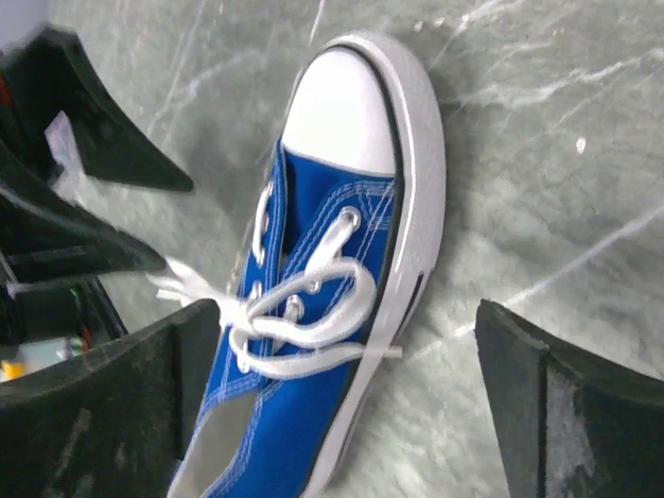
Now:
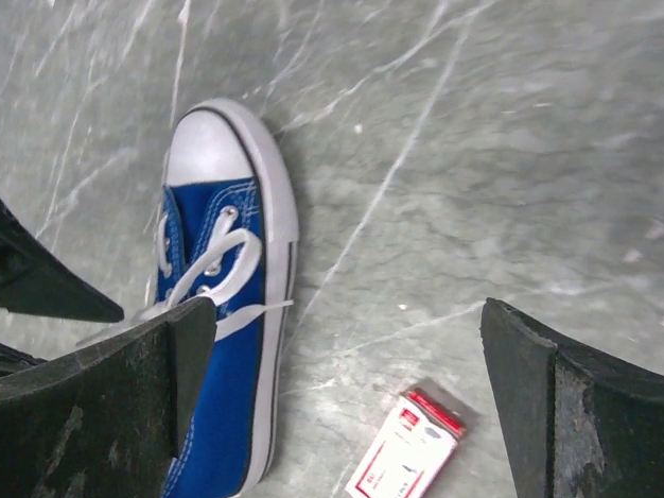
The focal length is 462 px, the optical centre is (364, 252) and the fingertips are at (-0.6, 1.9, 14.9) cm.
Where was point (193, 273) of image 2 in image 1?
[285, 291]
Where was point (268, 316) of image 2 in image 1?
[364, 364]
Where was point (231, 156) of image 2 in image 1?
[372, 137]
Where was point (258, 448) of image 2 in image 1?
[321, 470]
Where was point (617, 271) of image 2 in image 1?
out of view
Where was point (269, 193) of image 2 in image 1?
[412, 202]
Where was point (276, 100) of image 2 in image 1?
[462, 49]
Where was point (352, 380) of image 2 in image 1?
[448, 466]
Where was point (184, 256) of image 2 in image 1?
[281, 251]
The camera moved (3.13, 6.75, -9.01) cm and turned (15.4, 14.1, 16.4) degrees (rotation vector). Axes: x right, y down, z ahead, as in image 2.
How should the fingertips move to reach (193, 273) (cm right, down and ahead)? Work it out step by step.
Same point in image 1: (285, 291)
Lens distortion: small
Corrected for the turn = (285, 291) rotated by (-15.4, -14.1, -16.4) degrees = (187, 472)
Shift in y = 472 - 273 = 199 px
Pixels from centre = 472 - 252 = 220 px
Depth = (focal length × move down - pixels from centre × move ahead) / shift = (462 × 6.75 - 220 × (-9.01)) / 199 = (3118.5 - (-1982.2)) / 199 = 5100.7 / 199 = 25.6 cm
Right of the camera = (x - centre x) × depth / focal length = (193 - 364) × 25.6 / 462 = -9.5 cm
Down from the camera = (y - centre y) × depth / focal length = (273 - 252) × 25.6 / 462 = 1.2 cm
Offset = (right, down, depth) - fingertips = (-9.5, 1.2, 25.6) - (-0.6, 1.9, 14.9) = (-8.9, -0.7, 10.7) cm
Between the fingers? no
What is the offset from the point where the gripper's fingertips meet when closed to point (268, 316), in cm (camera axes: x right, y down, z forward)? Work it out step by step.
Same point in image 1: (364, 364)
Lens distortion: small
Corrected for the turn = (364, 364) rotated by (-15.4, -14.1, -16.4) degrees = (299, 524)
Shift in y = 524 - 316 = 208 px
Pixels from centre = 524 - 252 = 272 px
Depth = (focal length × move down - pixels from centre × move ahead) / shift = (462 × 6.75 - 272 × (-9.01)) / 208 = (3118.5 - (-2450.72)) / 208 = 5569.22 / 208 = 26.8 cm
Right of the camera = (x - centre x) × depth / focal length = (268 - 364) × 26.8 / 462 = -5.6 cm
Down from the camera = (y - centre y) × depth / focal length = (316 - 252) × 26.8 / 462 = 3.7 cm
Offset = (right, down, depth) - fingertips = (-5.6, 3.7, 26.8) - (-0.6, 1.9, 14.9) = (-5.0, 1.8, 11.9) cm
Between the fingers? no
